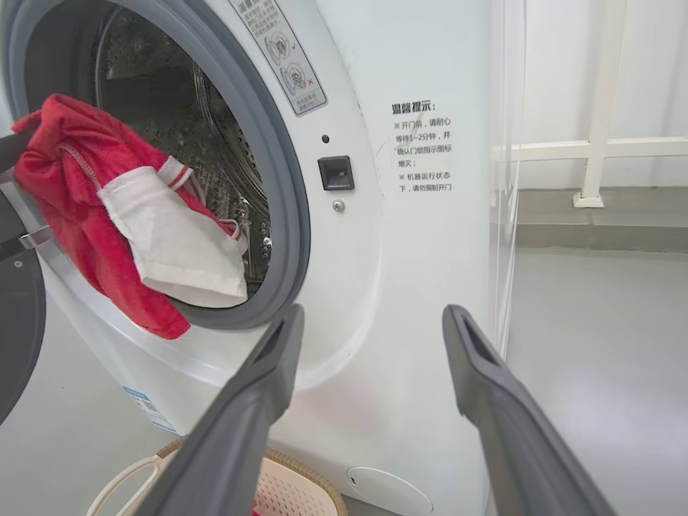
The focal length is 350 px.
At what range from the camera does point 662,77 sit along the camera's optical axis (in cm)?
80.8

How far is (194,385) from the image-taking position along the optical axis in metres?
0.465

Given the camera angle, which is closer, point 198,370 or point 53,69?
point 53,69

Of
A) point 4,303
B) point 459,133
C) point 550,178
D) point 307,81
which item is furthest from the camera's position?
point 550,178

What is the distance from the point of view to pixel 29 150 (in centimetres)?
24.7

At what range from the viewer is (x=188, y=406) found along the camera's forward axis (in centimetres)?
52.0

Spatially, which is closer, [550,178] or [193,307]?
[193,307]

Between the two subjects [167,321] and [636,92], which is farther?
[636,92]

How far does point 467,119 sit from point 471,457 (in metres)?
0.285

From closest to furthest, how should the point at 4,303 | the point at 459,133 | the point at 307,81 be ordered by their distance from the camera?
the point at 459,133, the point at 307,81, the point at 4,303

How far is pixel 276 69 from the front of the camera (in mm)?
211

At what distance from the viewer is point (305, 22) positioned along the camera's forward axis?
0.187m

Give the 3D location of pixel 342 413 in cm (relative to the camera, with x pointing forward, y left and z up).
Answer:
(35.0, 0.2, -15.3)

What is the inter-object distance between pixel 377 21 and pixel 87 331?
586mm

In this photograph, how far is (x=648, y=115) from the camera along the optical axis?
859 mm

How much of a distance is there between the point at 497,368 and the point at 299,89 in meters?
0.193

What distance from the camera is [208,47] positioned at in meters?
0.219

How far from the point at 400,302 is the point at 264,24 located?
0.620 feet

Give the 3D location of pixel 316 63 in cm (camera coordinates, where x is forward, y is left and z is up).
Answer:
(19.8, 1.6, 10.9)

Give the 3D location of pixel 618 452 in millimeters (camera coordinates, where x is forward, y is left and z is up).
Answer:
(472, -388, -276)

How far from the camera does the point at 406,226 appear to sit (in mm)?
211

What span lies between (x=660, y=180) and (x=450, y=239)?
3.878 feet

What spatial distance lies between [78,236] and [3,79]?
18.9cm
